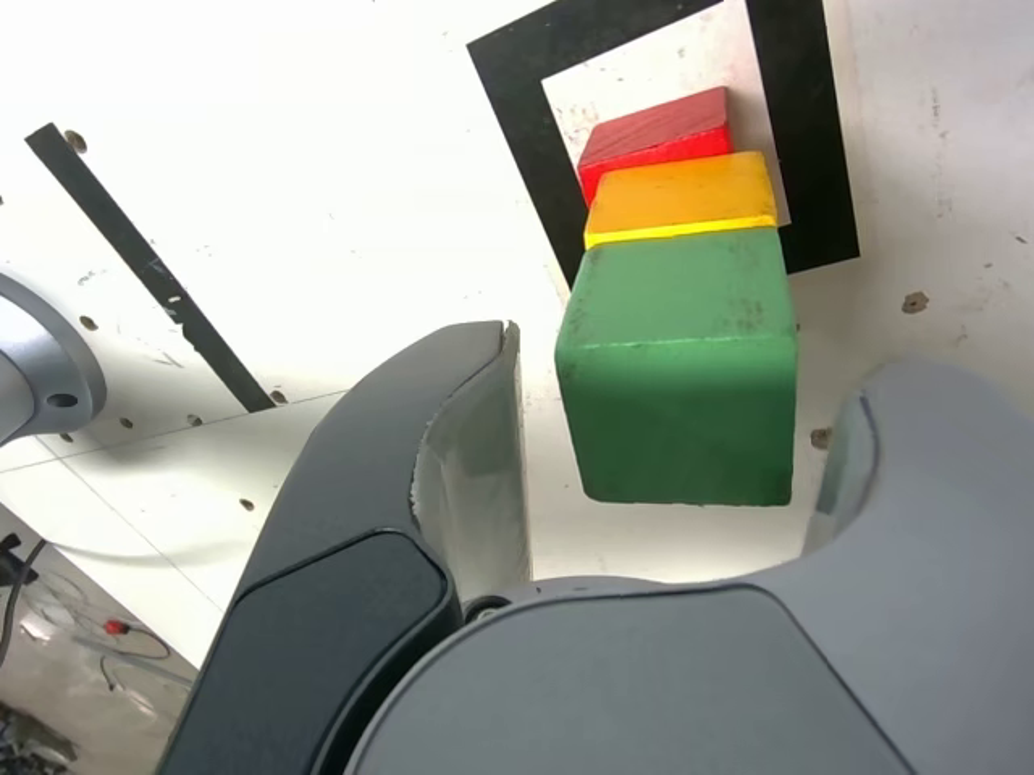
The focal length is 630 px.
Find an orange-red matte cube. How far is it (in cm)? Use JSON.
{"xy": [655, 136], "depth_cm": 17.1}
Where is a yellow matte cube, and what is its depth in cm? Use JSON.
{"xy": [682, 197], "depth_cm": 14.2}
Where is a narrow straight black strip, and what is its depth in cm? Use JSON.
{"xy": [154, 267], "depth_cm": 28.3}
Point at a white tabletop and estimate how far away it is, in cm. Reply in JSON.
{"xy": [325, 162], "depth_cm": 23.1}
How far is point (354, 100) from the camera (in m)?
0.214
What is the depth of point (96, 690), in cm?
294.0
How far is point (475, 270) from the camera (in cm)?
24.4
